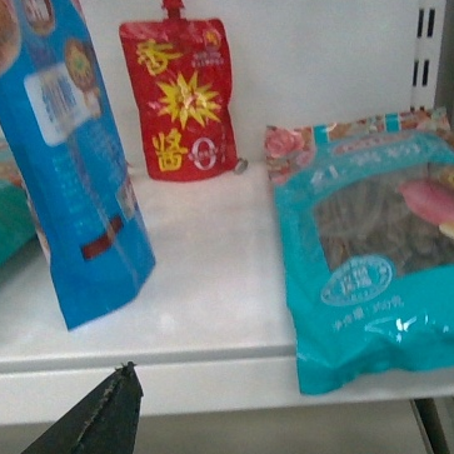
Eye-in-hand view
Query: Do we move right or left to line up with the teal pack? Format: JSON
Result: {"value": "right"}
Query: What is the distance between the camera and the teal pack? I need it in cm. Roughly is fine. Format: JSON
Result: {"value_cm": 29}
